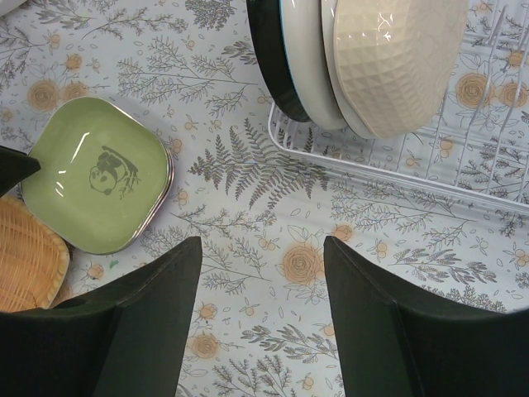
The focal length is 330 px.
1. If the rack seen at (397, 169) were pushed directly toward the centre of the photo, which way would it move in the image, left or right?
left
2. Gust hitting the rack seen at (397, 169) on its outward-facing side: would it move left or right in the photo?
left
